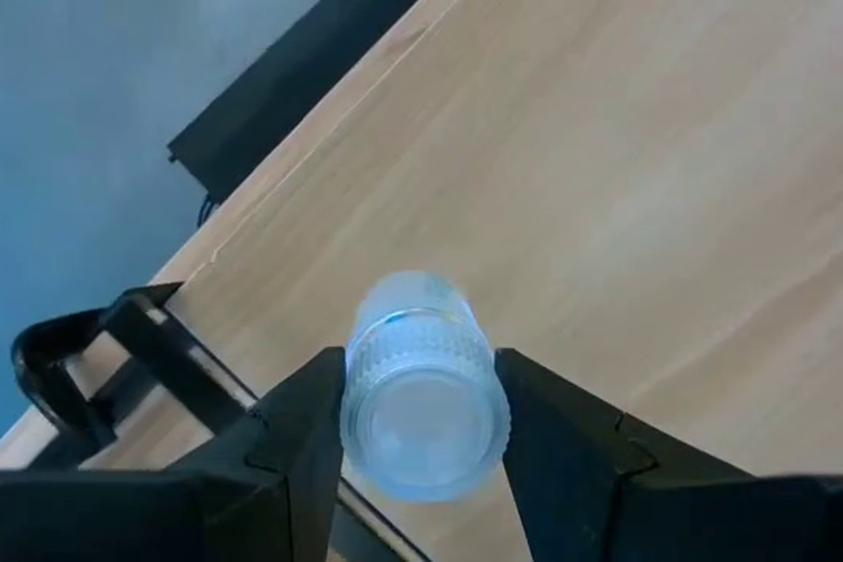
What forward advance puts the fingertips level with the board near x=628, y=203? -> Close to 2.2 in.
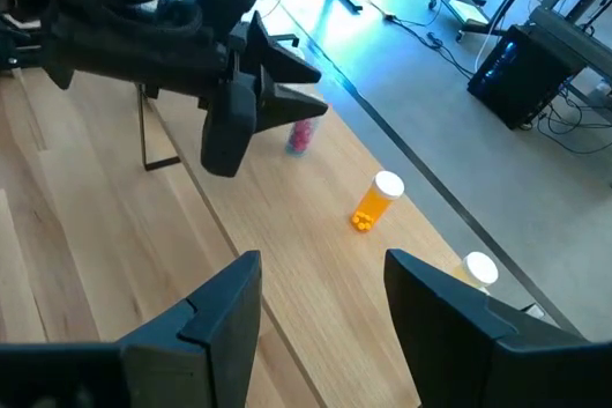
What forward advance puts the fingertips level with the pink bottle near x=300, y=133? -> Close to 10.8 in.
